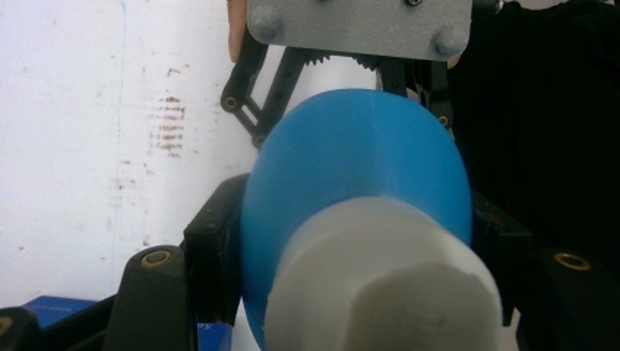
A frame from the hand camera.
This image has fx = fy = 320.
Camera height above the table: 15 in
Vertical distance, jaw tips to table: 11 in
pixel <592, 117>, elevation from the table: 2 in
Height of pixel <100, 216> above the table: 0 in
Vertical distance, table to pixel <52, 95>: 0 in
